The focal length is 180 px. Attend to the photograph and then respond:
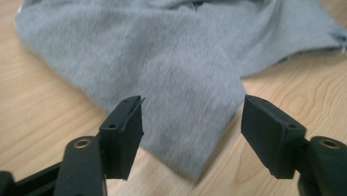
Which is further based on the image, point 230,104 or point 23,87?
point 23,87

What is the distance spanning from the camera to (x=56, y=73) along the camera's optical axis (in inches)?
6.96

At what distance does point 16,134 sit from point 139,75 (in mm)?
109

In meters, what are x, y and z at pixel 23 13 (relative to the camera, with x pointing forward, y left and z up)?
(0.193, 0.163, 0.092)

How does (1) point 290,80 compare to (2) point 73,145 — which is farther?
(1) point 290,80

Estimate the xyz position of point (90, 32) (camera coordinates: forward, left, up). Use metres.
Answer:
(0.165, 0.078, 0.062)

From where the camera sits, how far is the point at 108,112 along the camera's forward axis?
0.133m

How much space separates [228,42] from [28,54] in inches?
8.49

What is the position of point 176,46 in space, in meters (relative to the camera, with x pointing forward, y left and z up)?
(0.165, -0.003, 0.048)

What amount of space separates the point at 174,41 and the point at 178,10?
0.176 ft

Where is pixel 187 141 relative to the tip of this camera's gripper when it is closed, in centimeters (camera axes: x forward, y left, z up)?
(1.4, 0.0, -2.4)

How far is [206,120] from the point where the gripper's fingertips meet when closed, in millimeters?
17

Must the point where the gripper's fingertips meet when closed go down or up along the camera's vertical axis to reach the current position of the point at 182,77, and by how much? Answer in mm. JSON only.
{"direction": "up", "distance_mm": 24}

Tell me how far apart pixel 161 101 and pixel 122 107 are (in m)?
0.057

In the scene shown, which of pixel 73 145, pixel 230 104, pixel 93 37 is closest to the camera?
pixel 73 145

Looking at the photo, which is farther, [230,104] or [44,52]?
[44,52]

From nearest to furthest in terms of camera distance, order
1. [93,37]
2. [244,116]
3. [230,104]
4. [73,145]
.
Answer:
[73,145]
[244,116]
[230,104]
[93,37]

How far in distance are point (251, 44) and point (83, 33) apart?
16.7cm

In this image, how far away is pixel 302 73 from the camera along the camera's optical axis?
170 millimetres

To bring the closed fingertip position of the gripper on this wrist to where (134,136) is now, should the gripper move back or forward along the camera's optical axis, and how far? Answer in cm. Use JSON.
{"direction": "back", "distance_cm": 3.0}

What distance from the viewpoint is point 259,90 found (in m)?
0.161

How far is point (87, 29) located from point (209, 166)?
0.523 feet

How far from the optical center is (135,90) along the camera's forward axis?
14.4cm

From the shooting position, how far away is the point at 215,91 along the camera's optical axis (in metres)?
0.132

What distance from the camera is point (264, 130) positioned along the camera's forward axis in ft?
0.261

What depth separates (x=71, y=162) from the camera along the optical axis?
5.6cm

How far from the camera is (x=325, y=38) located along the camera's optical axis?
0.552ft
